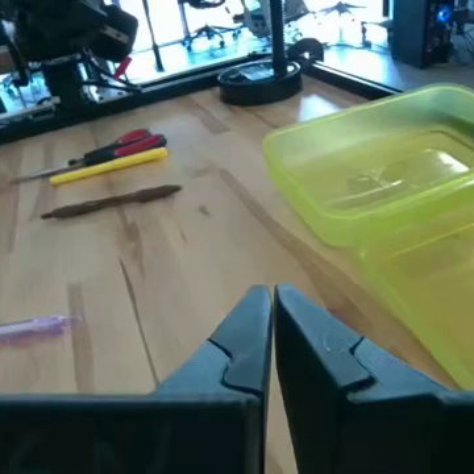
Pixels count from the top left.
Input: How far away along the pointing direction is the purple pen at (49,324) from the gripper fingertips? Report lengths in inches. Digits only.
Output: 6.1
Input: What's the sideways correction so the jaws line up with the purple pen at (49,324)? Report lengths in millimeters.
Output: left: 140
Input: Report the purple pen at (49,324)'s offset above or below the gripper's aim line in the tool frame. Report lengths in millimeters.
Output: down: 104
